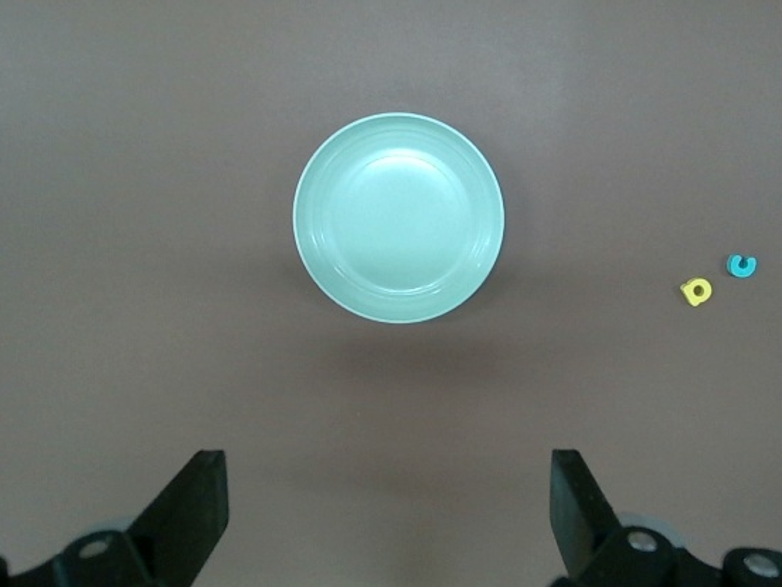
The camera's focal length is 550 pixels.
Q: the round pale mint-green plate, width
No need to be exact.
A: 0.20 meters
